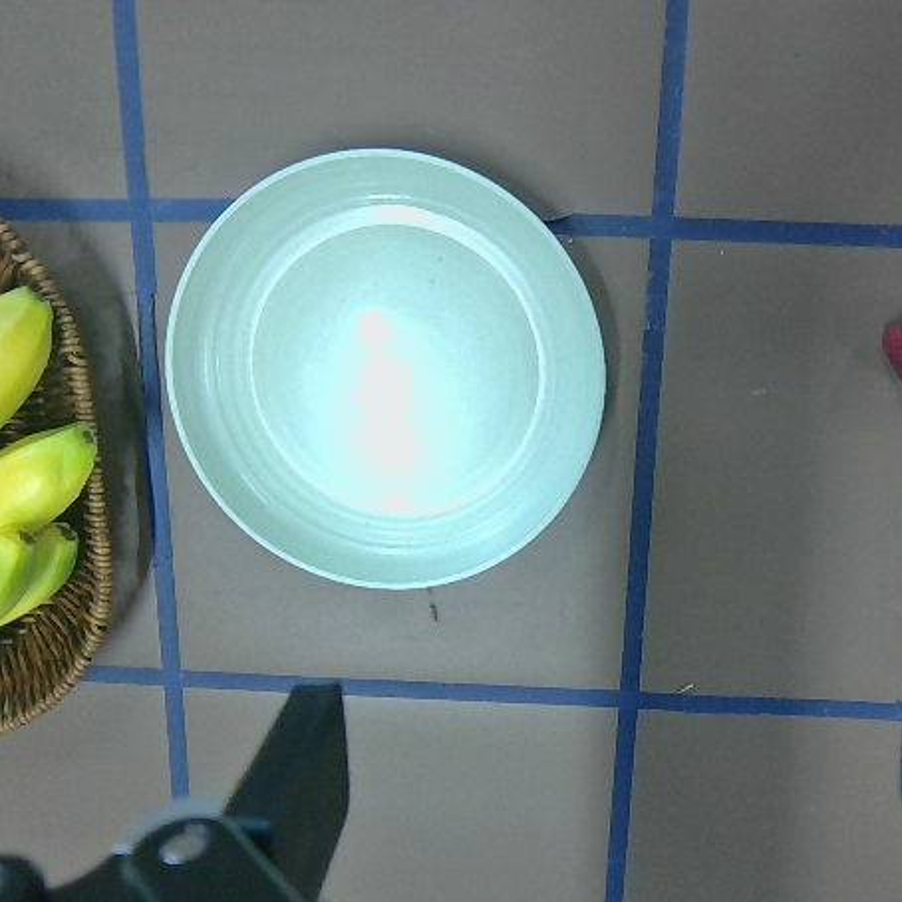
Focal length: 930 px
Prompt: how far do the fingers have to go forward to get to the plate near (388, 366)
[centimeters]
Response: 28.4

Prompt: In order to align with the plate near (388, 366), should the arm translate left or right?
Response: left

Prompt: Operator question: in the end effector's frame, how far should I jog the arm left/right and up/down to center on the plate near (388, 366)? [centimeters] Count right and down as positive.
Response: (-9.6, -3.1)

